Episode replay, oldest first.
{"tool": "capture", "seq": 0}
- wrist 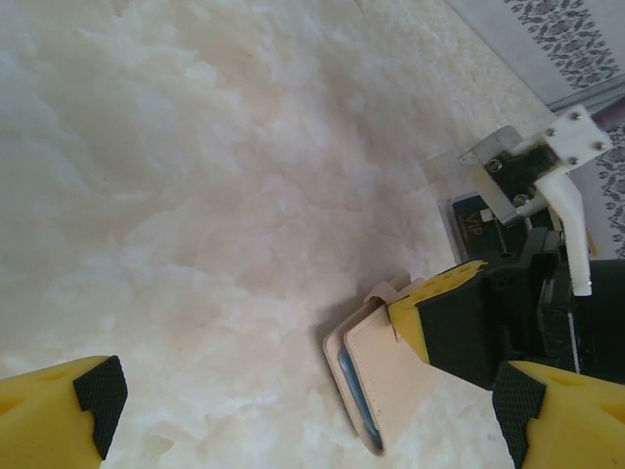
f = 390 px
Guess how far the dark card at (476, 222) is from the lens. roughly 34.5 cm
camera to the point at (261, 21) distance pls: roughly 25.0 cm
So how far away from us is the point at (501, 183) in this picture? roughly 16.5 cm
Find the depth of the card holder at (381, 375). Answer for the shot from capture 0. roughly 22.7 cm
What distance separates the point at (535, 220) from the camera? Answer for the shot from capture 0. roughly 34.9 cm
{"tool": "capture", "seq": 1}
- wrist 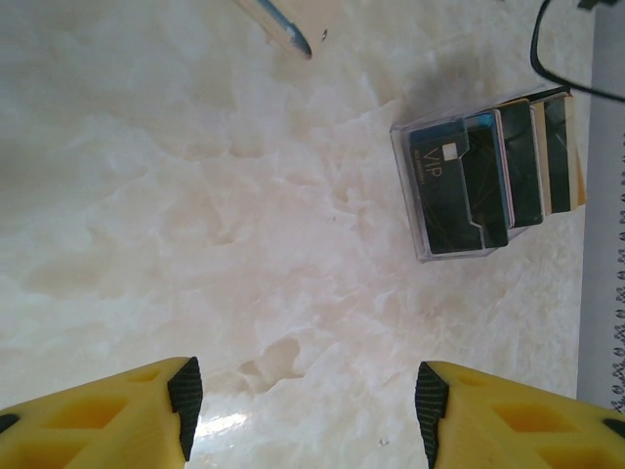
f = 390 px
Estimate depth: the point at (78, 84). roughly 14.8 cm
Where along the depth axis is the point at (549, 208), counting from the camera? roughly 29.4 cm
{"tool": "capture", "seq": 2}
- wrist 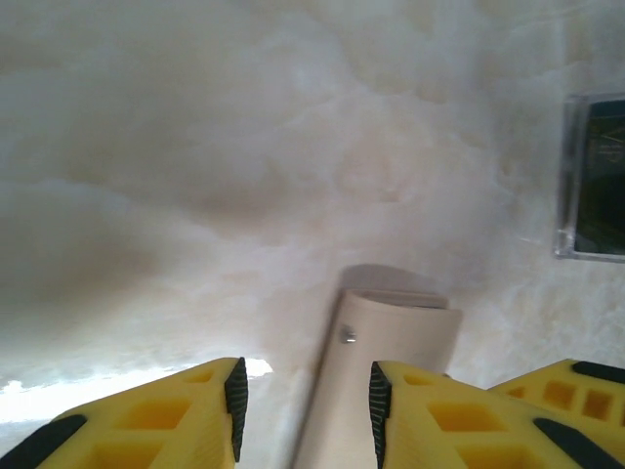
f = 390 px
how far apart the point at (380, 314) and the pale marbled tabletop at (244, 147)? roughly 8.2 cm
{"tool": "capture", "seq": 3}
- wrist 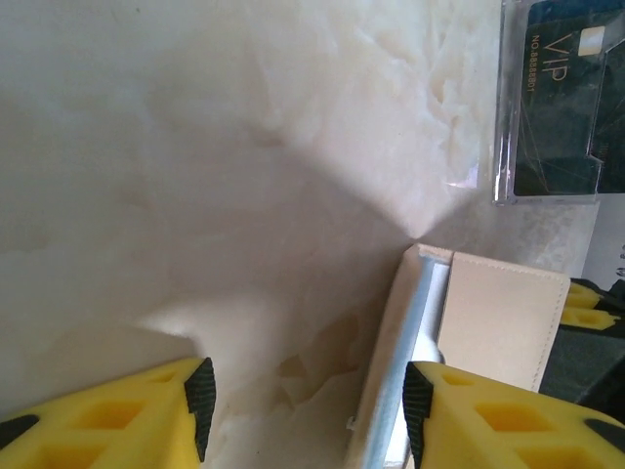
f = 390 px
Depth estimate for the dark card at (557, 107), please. roughly 18.5 cm
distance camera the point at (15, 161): roughly 6.0 cm
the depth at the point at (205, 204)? roughly 8.6 cm
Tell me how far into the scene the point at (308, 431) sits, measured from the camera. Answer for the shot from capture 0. roughly 21.1 cm
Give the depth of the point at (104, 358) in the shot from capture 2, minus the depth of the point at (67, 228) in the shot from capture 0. -4.4 cm
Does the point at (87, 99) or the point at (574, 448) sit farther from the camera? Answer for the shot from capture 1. the point at (87, 99)
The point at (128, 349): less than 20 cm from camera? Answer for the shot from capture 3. yes
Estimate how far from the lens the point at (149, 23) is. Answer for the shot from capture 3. roughly 7.0 cm
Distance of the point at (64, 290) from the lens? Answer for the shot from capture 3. roughly 6.9 cm
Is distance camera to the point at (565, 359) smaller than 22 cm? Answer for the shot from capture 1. no
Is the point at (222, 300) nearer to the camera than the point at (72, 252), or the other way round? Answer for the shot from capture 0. the point at (72, 252)
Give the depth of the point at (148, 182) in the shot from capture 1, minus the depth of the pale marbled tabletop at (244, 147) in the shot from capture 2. 4.7 cm
